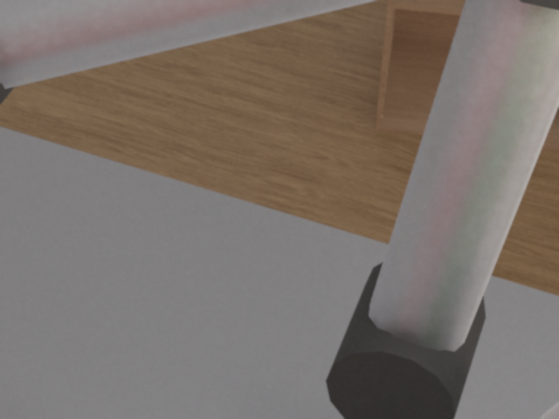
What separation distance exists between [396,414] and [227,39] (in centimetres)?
184.9

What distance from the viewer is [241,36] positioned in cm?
268.5

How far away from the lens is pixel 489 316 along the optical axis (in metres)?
1.16

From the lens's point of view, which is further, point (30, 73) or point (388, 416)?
point (388, 416)

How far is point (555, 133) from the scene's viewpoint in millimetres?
2483

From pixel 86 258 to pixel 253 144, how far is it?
4.156 feet

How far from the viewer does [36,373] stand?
3.617ft

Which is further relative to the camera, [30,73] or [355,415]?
[355,415]

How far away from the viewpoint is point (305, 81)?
258.7 centimetres

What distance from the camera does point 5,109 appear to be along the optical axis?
8.198ft

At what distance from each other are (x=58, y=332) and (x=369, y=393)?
0.34 meters

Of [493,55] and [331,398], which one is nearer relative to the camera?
[493,55]

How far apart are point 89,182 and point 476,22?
2.048 ft

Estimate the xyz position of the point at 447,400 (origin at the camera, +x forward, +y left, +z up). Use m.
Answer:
(0.867, -0.103, -0.117)

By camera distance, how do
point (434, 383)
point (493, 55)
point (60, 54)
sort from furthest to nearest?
point (434, 383)
point (60, 54)
point (493, 55)

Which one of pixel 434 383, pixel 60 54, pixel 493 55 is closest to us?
pixel 493 55

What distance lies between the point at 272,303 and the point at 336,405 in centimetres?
27.0

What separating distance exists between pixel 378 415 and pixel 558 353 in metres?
0.29

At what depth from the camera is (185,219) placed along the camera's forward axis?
1238 mm

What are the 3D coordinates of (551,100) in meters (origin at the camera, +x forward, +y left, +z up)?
(0.734, -0.141, 0.056)

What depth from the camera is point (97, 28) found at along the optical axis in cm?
77.9

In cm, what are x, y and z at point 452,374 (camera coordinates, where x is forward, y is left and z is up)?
(87.1, -10.7, -10.2)

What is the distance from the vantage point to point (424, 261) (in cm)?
81.8
